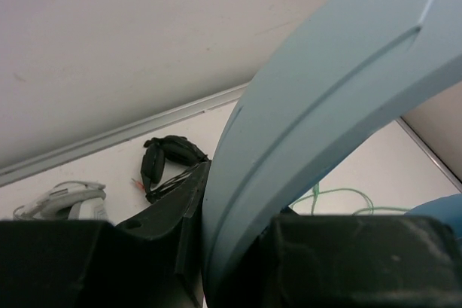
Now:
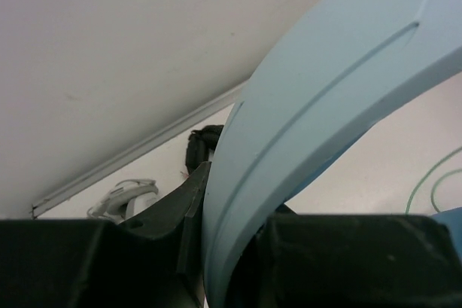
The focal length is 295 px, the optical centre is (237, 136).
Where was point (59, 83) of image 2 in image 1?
[9, 59]
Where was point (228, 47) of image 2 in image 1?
[201, 61]
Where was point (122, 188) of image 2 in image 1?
[66, 190]
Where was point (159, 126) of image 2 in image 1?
[111, 126]
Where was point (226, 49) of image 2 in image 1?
[199, 62]
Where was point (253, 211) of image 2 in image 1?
on the gripper
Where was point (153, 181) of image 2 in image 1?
[101, 186]
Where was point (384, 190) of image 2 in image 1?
hidden
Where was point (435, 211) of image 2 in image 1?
hidden
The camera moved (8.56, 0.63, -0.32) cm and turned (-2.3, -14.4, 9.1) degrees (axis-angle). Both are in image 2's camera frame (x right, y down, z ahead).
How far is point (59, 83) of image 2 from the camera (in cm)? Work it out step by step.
Match in image 1: (9, 59)
Lens distortion: small
Without the rotation = (9, 59) rotated by (2.3, 14.4, -9.1) degrees = (100, 85)
Disparity in x = 100 − 59 = 41 px
Pixels from centre = 100 − 237 = -137 px
Depth = (focal length × move right − pixels from centre × move ahead) / disparity = (295 × 8.56 − (-137) × (-0.32)) / 41 = (2525.2 − 43.84) / 41 = 2481.36 / 41 = 60.5 cm
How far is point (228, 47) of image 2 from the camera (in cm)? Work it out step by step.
Match in image 1: (201, 61)
Lens distortion: small
Without the rotation = (201, 61) rotated by (2.3, 14.4, -9.1) degrees = (263, 49)
Disparity in x = 263 − 228 = 35 px
Pixels from centre = 263 − 237 = 26 px
Depth = (focal length × move right − pixels from centre × move ahead) / disparity = (295 × 8.56 − 26 × (-0.32)) / 35 = (2525.2 − (-8.32)) / 35 = 2533.52 / 35 = 72.4 cm
